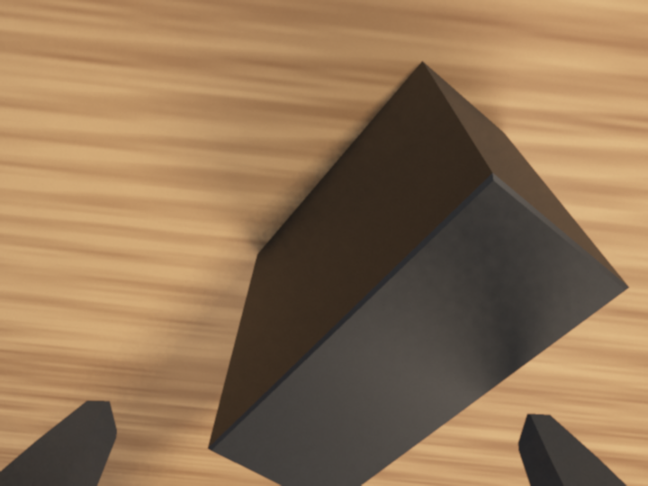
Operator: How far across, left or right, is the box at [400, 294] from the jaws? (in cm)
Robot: Right 1.7 centimeters
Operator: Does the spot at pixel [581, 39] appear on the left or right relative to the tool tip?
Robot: Right
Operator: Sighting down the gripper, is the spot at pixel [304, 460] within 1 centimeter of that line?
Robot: No
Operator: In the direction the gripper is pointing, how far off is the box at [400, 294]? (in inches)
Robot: 0.3 inches
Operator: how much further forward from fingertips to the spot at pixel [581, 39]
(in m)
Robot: 0.102 meters
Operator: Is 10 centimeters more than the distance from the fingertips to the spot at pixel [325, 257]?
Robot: Yes
